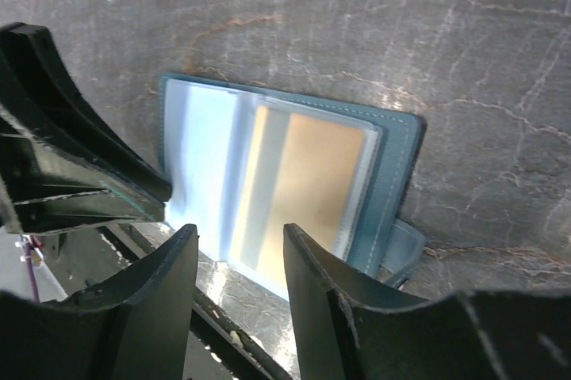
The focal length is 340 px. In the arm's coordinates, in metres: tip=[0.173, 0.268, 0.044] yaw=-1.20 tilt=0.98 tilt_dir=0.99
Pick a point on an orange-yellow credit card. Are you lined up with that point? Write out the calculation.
Orange-yellow credit card: pixel (313, 182)
Going straight down, the gripper lands at: (285, 217)
Offset right in the picture: about 0.015 m
Offset up in the picture: about 0.020 m
Picture right, in the arm's axes = (cos(yaw), sin(yaw)) = (cos(-1.20), sin(-1.20)) = (0.362, -0.932)
Picture up, in the arm's axes = (-sin(yaw), cos(yaw)) = (0.932, 0.362)
Move = offset right * picture right + offset up * picture up = 0.015 * (0.362, -0.932) + 0.020 * (0.932, 0.362) = (0.024, -0.007) m
Target = tip + move = (0.173, 0.268) + (0.024, -0.007) = (0.197, 0.261) m
Length of the move = sqrt(0.024^2 + (-0.007)^2) = 0.025 m
Lined up (within 0.02 m)? 0.025 >= 0.02, so no
